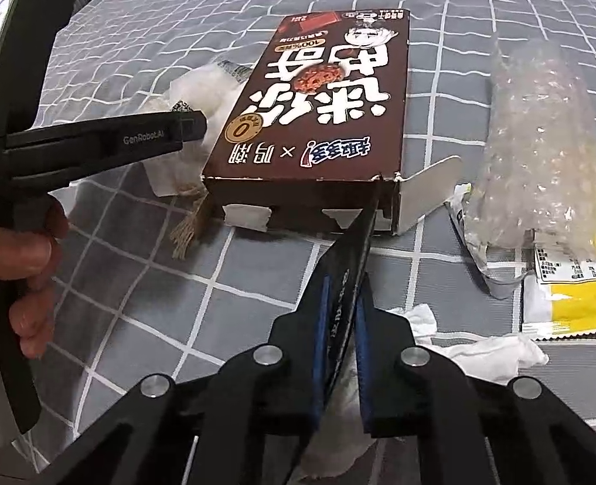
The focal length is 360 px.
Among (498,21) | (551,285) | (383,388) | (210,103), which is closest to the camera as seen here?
(383,388)

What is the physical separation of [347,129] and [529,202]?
0.276 feet

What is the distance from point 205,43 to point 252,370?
35.0cm

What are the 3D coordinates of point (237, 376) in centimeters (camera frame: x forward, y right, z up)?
(7.5, -1.4, -2.9)

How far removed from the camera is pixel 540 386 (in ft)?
0.204

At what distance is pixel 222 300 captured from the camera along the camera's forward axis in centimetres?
17.6

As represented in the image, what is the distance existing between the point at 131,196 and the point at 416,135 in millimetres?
186

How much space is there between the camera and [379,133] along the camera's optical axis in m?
0.144

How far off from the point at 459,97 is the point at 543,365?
17.1 cm

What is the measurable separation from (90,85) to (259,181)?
0.335m

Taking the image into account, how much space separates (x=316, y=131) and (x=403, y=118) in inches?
1.54

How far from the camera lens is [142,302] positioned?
0.184m

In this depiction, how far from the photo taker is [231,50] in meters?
0.302

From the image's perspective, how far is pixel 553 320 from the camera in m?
0.120

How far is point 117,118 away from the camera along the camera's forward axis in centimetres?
12.2

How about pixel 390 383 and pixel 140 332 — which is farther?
pixel 140 332

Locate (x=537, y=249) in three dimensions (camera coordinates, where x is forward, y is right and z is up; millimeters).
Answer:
(135, 105, -6)

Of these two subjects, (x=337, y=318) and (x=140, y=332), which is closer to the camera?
(x=337, y=318)

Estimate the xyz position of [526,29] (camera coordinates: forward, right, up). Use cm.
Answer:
(24.0, 20.8, 19.3)

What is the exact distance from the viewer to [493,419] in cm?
6.4

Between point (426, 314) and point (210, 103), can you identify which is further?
point (210, 103)

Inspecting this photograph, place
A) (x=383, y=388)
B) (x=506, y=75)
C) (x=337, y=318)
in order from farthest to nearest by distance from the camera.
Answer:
(x=506, y=75)
(x=337, y=318)
(x=383, y=388)

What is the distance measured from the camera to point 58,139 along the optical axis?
10.2cm
